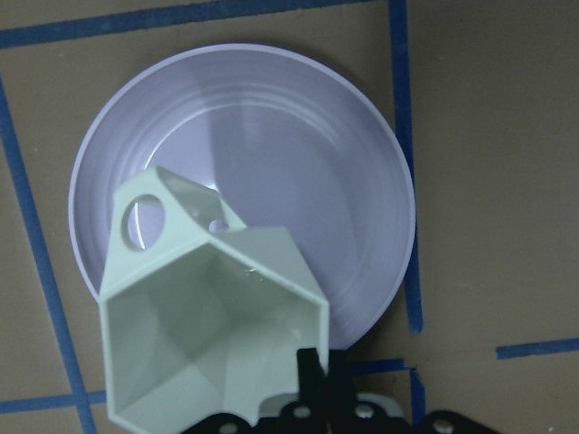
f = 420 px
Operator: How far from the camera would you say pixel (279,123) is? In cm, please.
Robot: 24.7 centimeters
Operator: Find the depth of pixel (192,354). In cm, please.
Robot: 17.9 centimeters
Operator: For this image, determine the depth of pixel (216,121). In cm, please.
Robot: 24.8 centimeters
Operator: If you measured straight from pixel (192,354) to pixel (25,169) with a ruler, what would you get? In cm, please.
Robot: 17.1 centimeters
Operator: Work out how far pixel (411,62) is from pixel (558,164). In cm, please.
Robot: 11.2 centimeters
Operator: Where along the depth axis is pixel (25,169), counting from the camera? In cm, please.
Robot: 26.2 centimeters
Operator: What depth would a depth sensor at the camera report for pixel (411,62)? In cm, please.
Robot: 24.4 centimeters
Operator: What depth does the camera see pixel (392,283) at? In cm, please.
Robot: 25.4 centimeters
